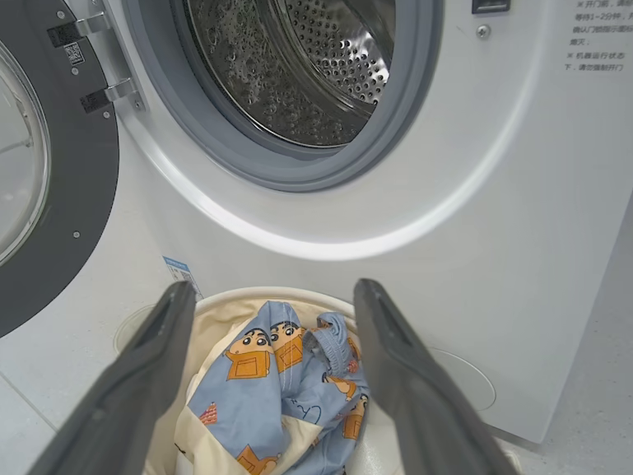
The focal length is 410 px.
What's the camera's distance to the clothes @ (259, 399)?
Its depth is about 33.8 cm.
how far away is the spot at pixel (225, 265) from the camera in this shot
Around 59.4 cm.
What is the depth value of the spot at pixel (606, 322)?
The depth is 62.9 cm.
How far are the spot at pixel (593, 45) and the clothes @ (259, 399) from each other?
Somewhere around 33.1 cm.
Check: the spot at pixel (100, 269) nearer than 60 cm to camera? Yes or no?
no
Distance from camera: which is greater, the spot at pixel (456, 169) or the spot at pixel (592, 340)?
the spot at pixel (592, 340)
Check whether the distance from the camera to the spot at pixel (236, 108) is below 71 cm. Yes or no?
yes
What depth does the camera see the spot at pixel (593, 45) at?
Estimated at 23.5 cm.
